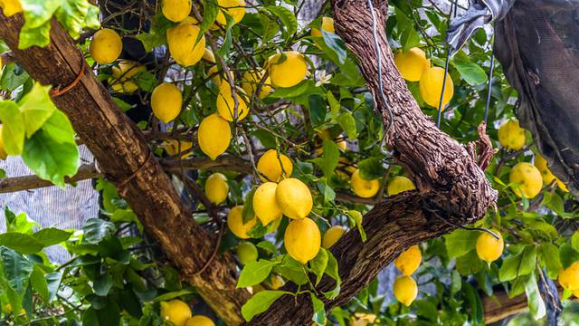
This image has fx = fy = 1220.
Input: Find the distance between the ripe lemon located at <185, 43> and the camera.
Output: 2.30 metres
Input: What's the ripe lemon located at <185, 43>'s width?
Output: 0.07 metres
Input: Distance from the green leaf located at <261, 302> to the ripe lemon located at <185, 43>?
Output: 0.57 metres
